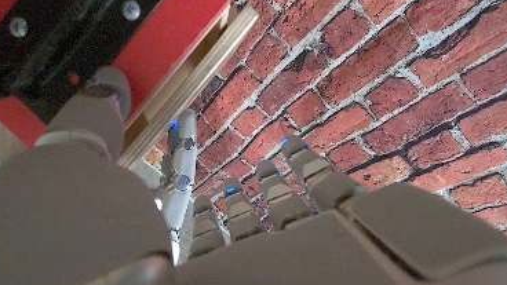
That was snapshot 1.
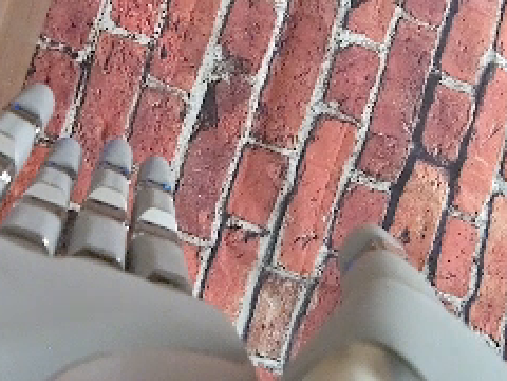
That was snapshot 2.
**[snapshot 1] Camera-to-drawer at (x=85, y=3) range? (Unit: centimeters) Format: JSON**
{"estimate_cm": 11.9}

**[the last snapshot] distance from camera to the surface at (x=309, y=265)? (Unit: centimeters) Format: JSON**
{"estimate_cm": 61.7}

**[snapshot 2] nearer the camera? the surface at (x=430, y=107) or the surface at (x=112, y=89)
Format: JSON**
{"estimate": "surface at (x=112, y=89)"}

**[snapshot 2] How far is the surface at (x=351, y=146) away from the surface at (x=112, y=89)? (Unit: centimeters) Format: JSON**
{"estimate_cm": 29.7}

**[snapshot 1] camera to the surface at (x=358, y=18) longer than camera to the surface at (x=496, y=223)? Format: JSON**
{"estimate": false}

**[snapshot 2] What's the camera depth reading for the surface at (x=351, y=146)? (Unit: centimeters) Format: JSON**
{"estimate_cm": 61.1}

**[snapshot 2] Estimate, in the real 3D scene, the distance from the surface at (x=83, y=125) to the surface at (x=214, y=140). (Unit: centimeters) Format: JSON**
{"estimate_cm": 15.5}

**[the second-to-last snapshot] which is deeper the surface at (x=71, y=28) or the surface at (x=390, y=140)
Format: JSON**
{"estimate": "surface at (x=390, y=140)"}

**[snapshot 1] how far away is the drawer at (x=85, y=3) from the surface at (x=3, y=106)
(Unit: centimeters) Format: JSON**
{"estimate_cm": 5.5}

